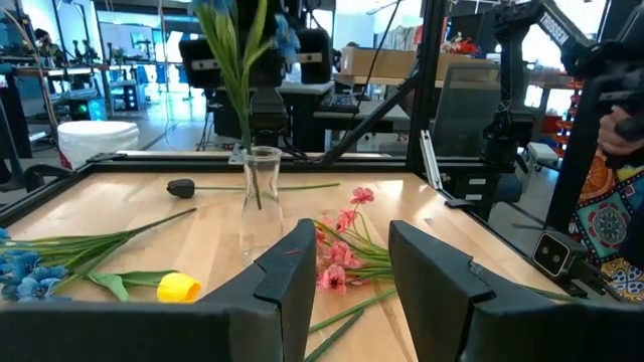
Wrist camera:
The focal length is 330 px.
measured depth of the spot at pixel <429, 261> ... 0.08 m.
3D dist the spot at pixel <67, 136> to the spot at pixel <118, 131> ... 0.27 m.
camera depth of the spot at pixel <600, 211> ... 1.91 m.
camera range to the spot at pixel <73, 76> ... 4.32 m.
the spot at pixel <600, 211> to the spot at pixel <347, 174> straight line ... 1.96 m.
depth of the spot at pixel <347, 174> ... 0.76 m.
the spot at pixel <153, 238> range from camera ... 0.46 m.
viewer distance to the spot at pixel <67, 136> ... 2.02 m.
